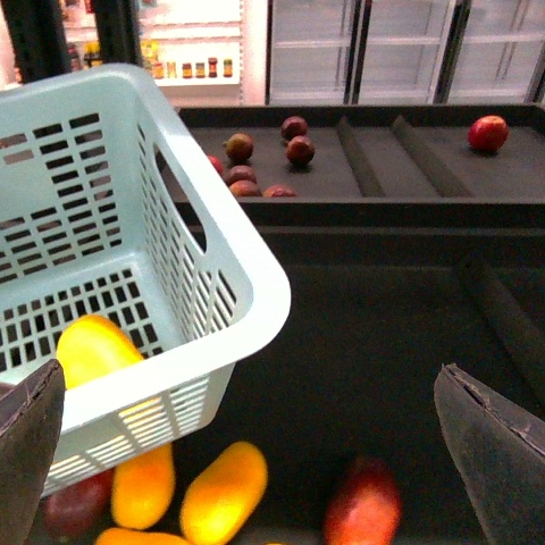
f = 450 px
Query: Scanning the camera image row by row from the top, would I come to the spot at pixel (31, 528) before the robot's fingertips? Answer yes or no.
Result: no
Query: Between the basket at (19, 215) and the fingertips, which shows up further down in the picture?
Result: the fingertips
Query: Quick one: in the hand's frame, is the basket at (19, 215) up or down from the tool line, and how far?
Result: 0.086 meters down
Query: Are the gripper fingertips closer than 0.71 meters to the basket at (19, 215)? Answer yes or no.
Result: yes
